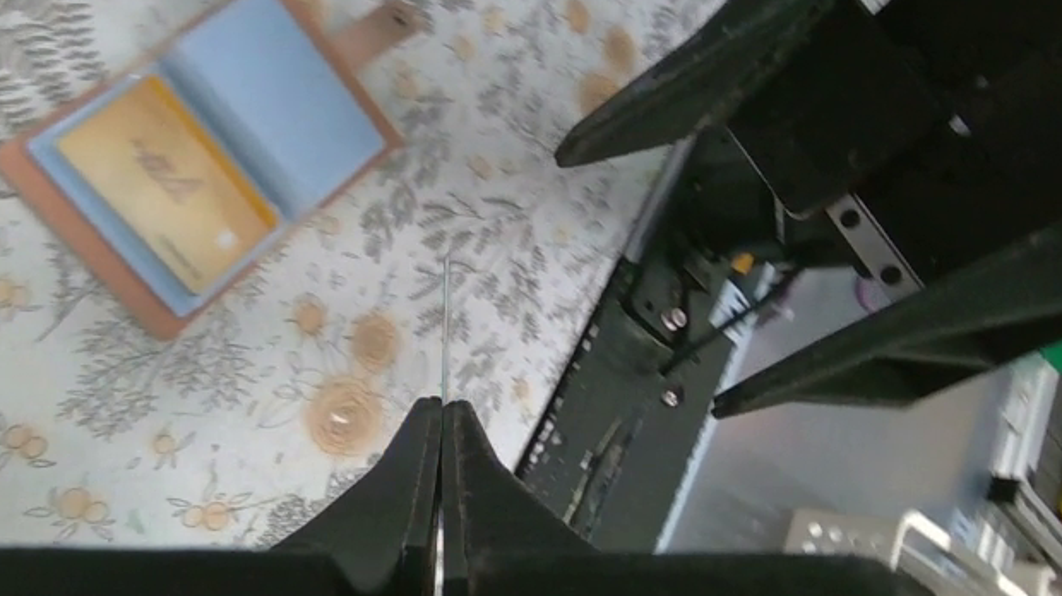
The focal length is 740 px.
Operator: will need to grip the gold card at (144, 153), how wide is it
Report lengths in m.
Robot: 0.053
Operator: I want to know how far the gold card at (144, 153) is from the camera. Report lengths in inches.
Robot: 12.6
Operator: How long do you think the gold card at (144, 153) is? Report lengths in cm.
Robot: 8.6
